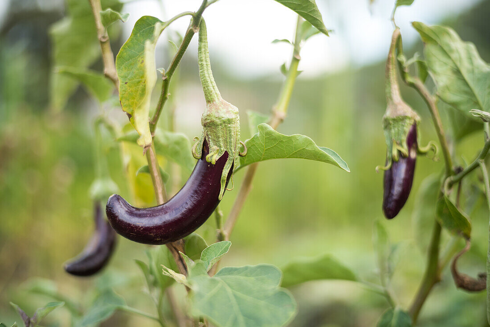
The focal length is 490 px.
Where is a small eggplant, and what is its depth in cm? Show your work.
Pixel: (172, 210)
Edges: (120, 234), (231, 172)
Span in pixels = sqrt((231 - 120)^2 + (234 - 172)^2) = 127 px
True span ≈ 9.4 cm
Distance from the camera = focal length * true span / span in pixels = 490 * 9.4 / 127 = 36.3 cm
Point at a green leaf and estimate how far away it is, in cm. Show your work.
Pixel: (139, 74)
Edges: (138, 144), (142, 16)
Span in pixels = sqrt((142 - 138)^2 + (144 - 16)^2) = 128 px
True span ≈ 9.0 cm
Distance from the camera = focal length * true span / span in pixels = 490 * 9.0 / 128 = 34.5 cm
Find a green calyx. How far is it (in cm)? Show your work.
Pixel: (217, 117)
Edges: (201, 20), (221, 197)
Span in pixels = sqrt((221 - 201)^2 + (197 - 20)^2) = 178 px
True span ≈ 13.4 cm
Distance from the camera = focal length * true span / span in pixels = 490 * 13.4 / 178 = 36.9 cm
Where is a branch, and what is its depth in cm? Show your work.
Pixel: (273, 123)
Edges: (226, 238), (300, 18)
Span in pixels = sqrt((300 - 226)^2 + (238 - 18)^2) = 232 px
True span ≈ 22.6 cm
Distance from the camera = focal length * true span / span in pixels = 490 * 22.6 / 232 = 47.7 cm
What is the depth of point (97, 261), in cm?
53.9
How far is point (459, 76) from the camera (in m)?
0.477
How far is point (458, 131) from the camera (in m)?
0.546
